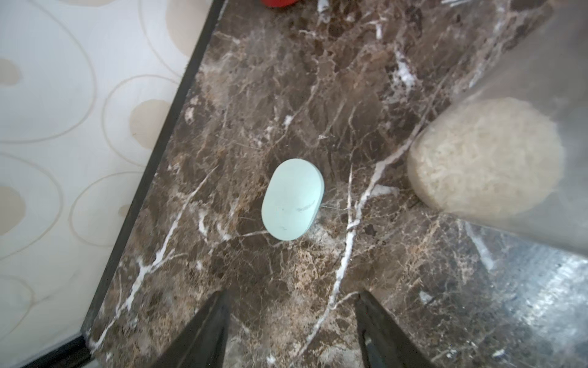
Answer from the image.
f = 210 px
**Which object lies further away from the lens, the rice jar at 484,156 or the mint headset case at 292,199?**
The mint headset case

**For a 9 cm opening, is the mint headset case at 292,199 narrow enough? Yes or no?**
Yes

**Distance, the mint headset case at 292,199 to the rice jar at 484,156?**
11 cm

